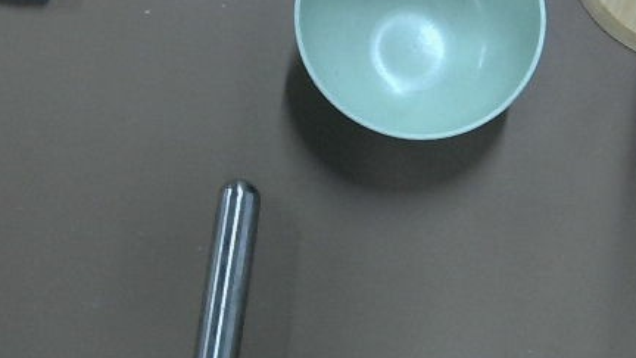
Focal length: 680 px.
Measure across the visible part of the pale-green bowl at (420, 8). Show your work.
Physical size ~ 13.3 cm
Edge pixels: (295, 18), (545, 18)
Size in pixels = 545 - 295 = 250 px
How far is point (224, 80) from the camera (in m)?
0.41
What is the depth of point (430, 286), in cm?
39.8
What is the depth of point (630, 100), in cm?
41.3
